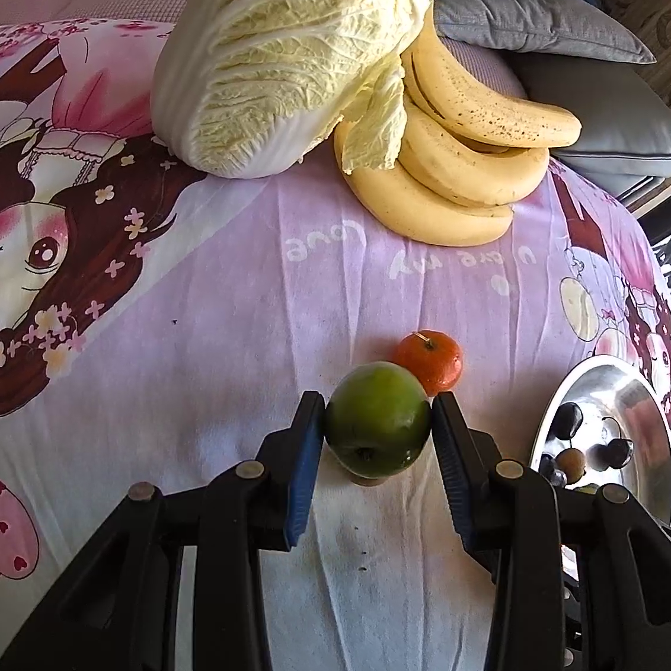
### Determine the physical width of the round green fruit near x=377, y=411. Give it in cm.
Close to 3.7 cm.

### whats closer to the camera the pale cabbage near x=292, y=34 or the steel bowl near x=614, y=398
Pretty sure it's the pale cabbage.

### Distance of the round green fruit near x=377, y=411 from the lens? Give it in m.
About 0.107 m from the camera.

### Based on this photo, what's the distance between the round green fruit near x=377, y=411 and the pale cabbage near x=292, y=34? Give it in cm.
About 13.5 cm, straight-line.

